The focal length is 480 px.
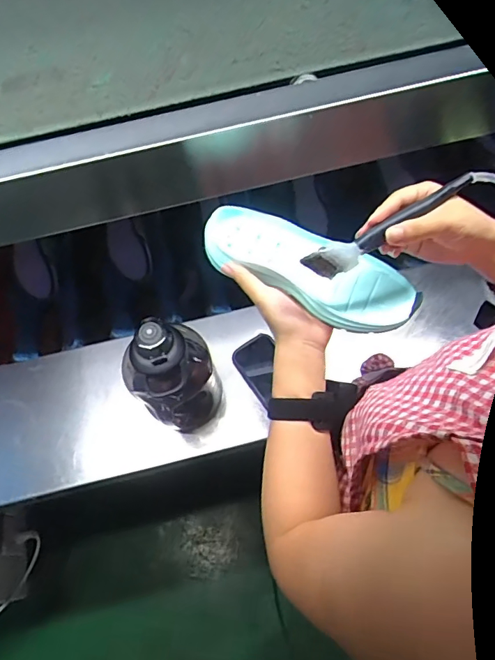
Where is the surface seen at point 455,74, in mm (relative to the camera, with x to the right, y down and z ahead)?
(212, -260, 486)

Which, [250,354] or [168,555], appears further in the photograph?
[168,555]

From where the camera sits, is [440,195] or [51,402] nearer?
[440,195]

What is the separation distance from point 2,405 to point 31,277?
10.72 inches

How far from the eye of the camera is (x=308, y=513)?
0.41m

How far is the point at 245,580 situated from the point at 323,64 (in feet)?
4.31

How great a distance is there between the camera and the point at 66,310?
1006 millimetres

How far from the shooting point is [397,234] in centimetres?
42.5

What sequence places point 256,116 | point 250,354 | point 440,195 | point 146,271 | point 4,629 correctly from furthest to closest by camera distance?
point 4,629, point 146,271, point 250,354, point 256,116, point 440,195

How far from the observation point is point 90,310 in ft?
3.32

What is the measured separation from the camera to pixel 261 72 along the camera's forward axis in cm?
53.8

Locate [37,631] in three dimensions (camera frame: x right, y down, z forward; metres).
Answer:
(-0.571, 0.820, 1.302)

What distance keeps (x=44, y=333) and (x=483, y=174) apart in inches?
34.74

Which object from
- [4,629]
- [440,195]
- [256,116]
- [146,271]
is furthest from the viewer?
[4,629]

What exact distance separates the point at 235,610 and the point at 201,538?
0.21 meters

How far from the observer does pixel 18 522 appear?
1.19m

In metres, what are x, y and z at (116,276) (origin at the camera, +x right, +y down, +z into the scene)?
(-0.269, -0.110, 0.982)

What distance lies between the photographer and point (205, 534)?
140.5cm

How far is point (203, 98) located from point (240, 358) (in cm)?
43.4

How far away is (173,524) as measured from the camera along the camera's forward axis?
1.46 m

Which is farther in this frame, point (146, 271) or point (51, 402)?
point (146, 271)

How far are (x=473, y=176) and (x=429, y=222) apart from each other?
0.197 ft

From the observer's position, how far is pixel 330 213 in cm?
79.3
